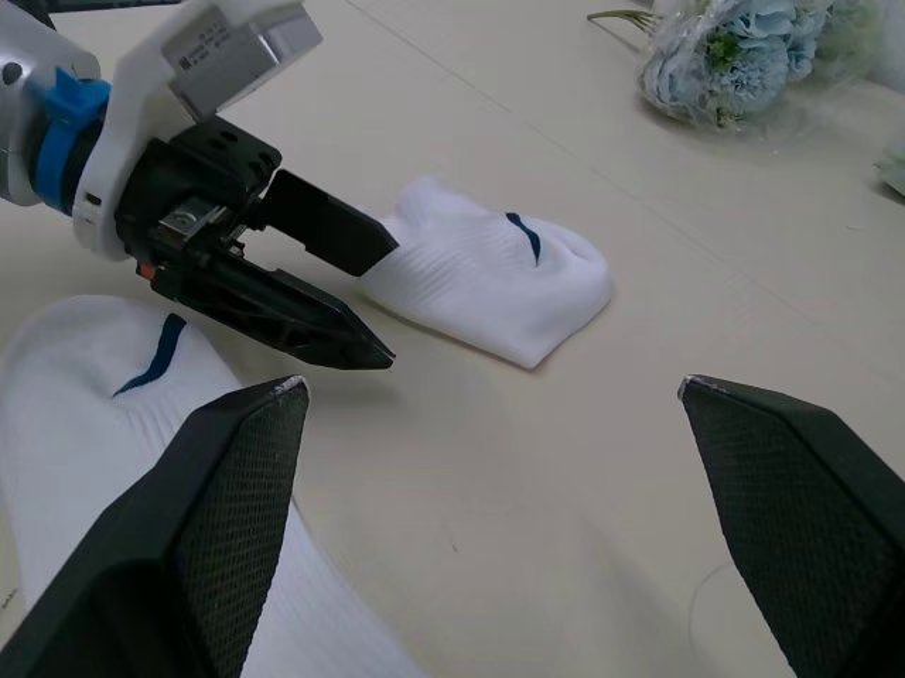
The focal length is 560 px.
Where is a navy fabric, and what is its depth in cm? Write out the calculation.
Pixel: (174, 325)
Edges: (138, 387), (183, 320)
Size in the image = √((183 − 138)² + (387 − 320)²) = 81 px
Actual size ≈ 3.3 cm
Distance = focal length × actual size ÷ size in the image = 560 × 3.3 ÷ 81 = 22.8 cm
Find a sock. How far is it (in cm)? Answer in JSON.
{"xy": [511, 283], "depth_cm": 27.3}
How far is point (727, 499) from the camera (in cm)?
8.9
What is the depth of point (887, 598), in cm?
5.8
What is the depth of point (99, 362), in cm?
21.7
